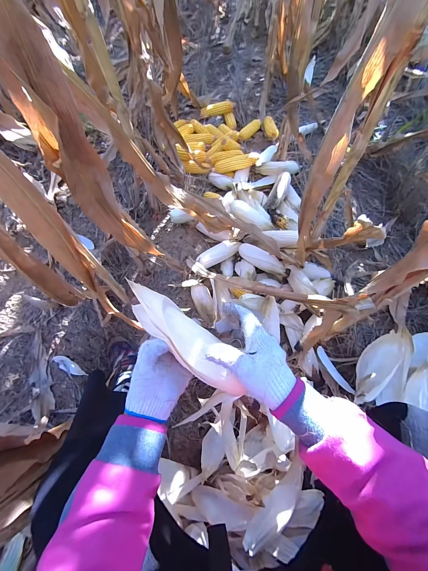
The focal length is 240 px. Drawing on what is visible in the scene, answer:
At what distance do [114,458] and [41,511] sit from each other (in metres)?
0.12

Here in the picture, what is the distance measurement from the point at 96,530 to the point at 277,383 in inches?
9.71

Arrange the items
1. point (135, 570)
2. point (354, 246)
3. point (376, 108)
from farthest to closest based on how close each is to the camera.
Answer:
1. point (354, 246)
2. point (376, 108)
3. point (135, 570)

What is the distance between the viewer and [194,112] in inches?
50.90

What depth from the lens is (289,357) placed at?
775 mm

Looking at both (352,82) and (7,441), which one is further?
(352,82)

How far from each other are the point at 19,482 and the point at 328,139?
730 mm

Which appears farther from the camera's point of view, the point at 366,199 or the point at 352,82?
the point at 366,199

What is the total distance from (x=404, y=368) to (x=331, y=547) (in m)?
0.47

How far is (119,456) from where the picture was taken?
11.40 inches

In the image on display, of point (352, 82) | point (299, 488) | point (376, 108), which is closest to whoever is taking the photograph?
point (352, 82)

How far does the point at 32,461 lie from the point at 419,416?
1.856 feet

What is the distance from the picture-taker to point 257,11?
1656 millimetres

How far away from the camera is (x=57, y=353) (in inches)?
30.10

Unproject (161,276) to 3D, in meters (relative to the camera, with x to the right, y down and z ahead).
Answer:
(-0.201, -0.036, 0.907)

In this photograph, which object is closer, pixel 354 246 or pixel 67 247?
pixel 67 247

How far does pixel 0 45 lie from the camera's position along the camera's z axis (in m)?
0.28

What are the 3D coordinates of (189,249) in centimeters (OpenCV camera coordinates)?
(-9.9, -14.4, 94.3)

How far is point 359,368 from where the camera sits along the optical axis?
665 millimetres

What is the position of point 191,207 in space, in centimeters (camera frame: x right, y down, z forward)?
(-6.9, -24.1, 72.6)

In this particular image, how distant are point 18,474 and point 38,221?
0.36 meters

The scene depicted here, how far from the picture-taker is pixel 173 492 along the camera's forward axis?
1.872 ft

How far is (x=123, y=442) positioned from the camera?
0.982 feet
